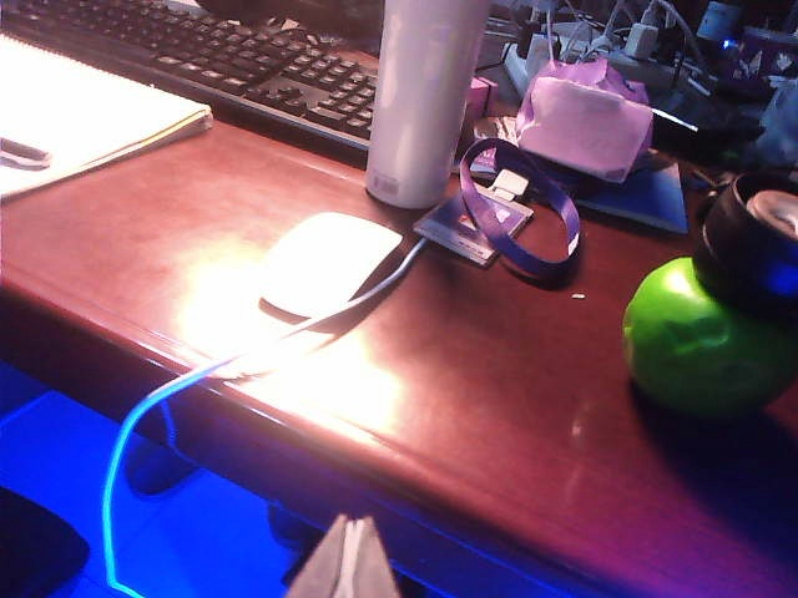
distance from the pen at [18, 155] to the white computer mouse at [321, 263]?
23.0 centimeters
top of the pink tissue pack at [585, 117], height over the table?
9.3 centimeters
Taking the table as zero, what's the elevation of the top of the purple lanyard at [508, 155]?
1.9 centimeters
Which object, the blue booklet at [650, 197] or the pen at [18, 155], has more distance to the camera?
the blue booklet
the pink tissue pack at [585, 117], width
10.8 centimeters
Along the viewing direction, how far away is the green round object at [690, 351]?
26.0 centimeters
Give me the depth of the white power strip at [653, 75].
86.9 centimeters
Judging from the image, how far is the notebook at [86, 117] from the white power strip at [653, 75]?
78.2 centimeters
